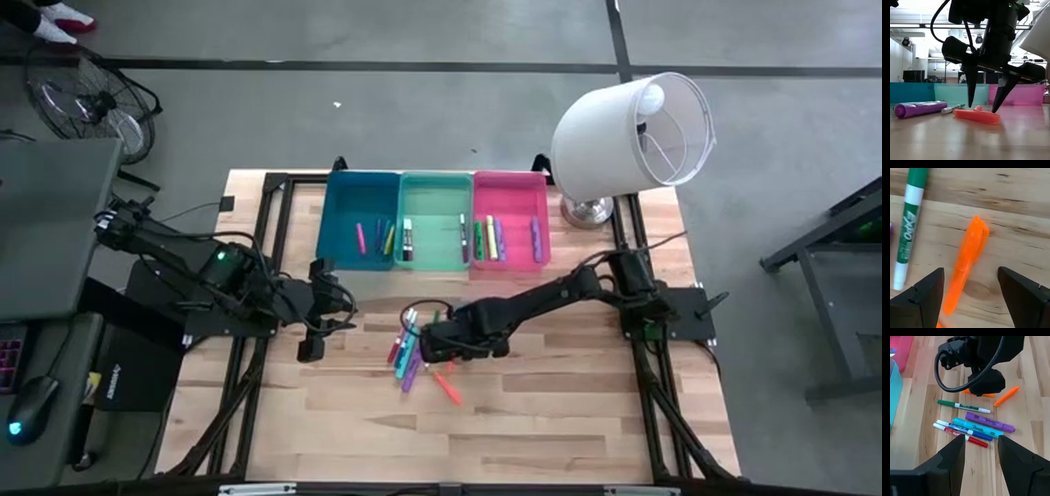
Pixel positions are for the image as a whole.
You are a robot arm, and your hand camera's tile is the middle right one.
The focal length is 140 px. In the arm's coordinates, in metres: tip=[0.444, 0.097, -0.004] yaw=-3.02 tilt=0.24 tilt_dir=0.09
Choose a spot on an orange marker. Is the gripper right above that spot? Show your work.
Orange marker: at (964, 263)
Going straight down, the gripper lands at: (974, 269)
Error right in the picture ≈ -0.007 m
Error up in the picture ≈ 0.008 m
Picture right, in the arm's axes = (cos(yaw), sin(yaw)) = (cos(-3.02), sin(-3.02)) = (-0.993, -0.121)
Picture up, in the arm's axes = (-sin(yaw), cos(yaw)) = (0.121, -0.993)
Move = error right * picture right + error up * picture up = -0.007 * (-0.993, -0.121) + 0.008 * (0.121, -0.993) = (0.008, -0.007) m
Target = tip + move = (0.444, 0.097) + (0.008, -0.007) = (0.452, 0.090) m
Length of the move = sqrt(0.008^2 + (-0.007)^2) = 0.011 m
Lined up (within 0.02 m)? 0.011 < 0.02, so yes
